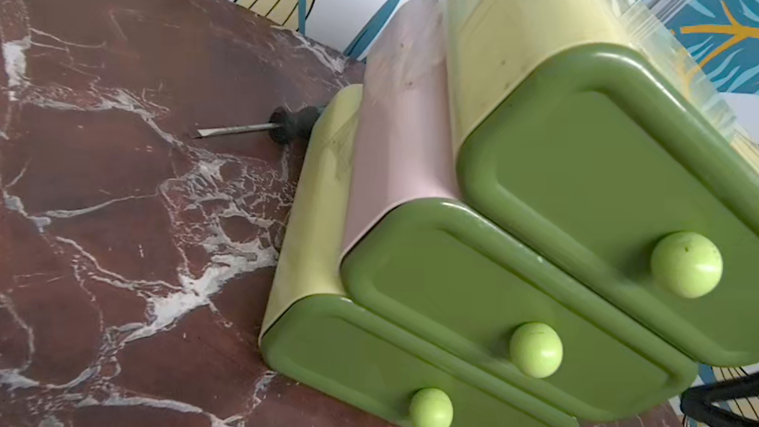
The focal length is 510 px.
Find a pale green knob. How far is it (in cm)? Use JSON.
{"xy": [430, 409], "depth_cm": 25.8}
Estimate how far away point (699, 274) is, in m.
0.179
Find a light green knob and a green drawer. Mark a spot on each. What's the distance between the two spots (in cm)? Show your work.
Light green knob: at (685, 256), depth: about 18.1 cm
Green drawer: at (439, 272), depth: about 21.3 cm
Gap across the image: about 8.5 cm
Depth gap = 21.3 - 18.1 = 3.2 cm
Straight-line distance = sqrt(gap across the image^2 + depth gap^2) = sqrt(8.5^2 + 3.2^2) = 9.1 cm
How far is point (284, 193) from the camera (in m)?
0.371
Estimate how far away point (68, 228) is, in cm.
25.5
